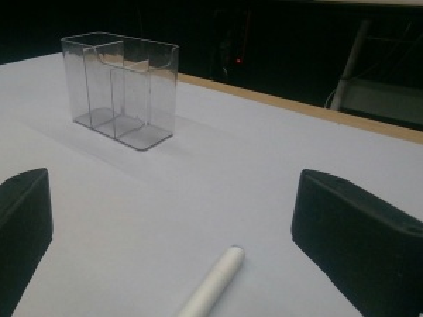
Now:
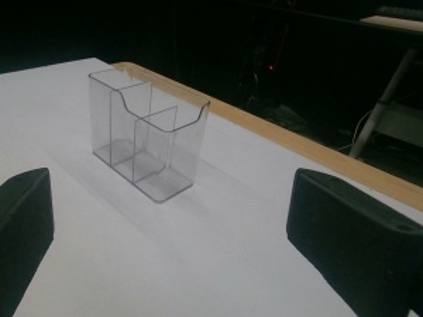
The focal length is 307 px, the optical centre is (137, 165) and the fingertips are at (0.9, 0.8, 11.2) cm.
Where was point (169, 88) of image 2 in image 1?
[140, 44]
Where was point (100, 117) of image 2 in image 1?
[77, 80]
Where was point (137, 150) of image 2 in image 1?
[116, 114]
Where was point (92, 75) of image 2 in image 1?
[65, 41]
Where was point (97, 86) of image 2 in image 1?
[72, 49]
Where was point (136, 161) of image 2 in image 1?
[116, 122]
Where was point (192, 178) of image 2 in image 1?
[172, 130]
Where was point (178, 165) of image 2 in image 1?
[156, 122]
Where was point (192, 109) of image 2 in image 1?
[164, 56]
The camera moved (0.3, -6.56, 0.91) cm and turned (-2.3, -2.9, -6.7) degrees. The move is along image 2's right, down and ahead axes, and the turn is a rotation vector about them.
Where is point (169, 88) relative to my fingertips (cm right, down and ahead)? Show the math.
Match in image 1: (140, 44)
Lens distortion: small
Corrected for the turn = (140, 44) rotated by (2.3, 2.9, 6.7) degrees = (171, 31)
Parallax in y = 31 - 88 = -57 px
Pixels from centre = 31 - 165 = -134 px
Depth = (focal length × move down - pixels from centre × move ahead) / parallax = (307 × (-6.56) - (-134) × 0.91) / (-57) = (-2013.92 - (-121.94)) / (-57) = -1891.98 / (-57) = 33.2 cm
Right of the camera ≈ 3.6 cm
Down from the camera ≈ -8.4 cm
From the fingertips = (right, down, depth) - fingertips = (3.6, -8.4, 33.2) - (0.9, 0.8, 11.2) = (2.7, -9.2, 22.0) cm
Would closing now pinch that exact spot? no
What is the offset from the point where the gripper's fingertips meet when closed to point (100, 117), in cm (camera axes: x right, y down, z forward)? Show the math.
Match in image 1: (77, 80)
Lens distortion: small
Corrected for the turn = (77, 80) rotated by (2.3, 2.9, 6.7) degrees = (103, 62)
Parallax in y = 62 - 117 = -55 px
Pixels from centre = 62 - 165 = -103 px
Depth = (focal length × move down - pixels from centre × move ahead) / parallax = (307 × (-6.56) - (-103) × 0.91) / (-55) = (-2013.92 - (-93.73)) / (-55) = -1920.19 / (-55) = 34.9 cm
Right of the camera = (x - centre x) × depth / focal length = (100 - 137) × 34.9 / 307 = -4.2 cm
Down from the camera = (y - centre y) × depth / focal length = (117 - 165) × 34.9 / 307 = -5.5 cm
From the fingertips = (right, down, depth) - fingertips = (-4.2, -5.5, 34.9) - (0.9, 0.8, 11.2) = (-5.1, -6.3, 23.7) cm
Would closing now pinch that exact spot? no
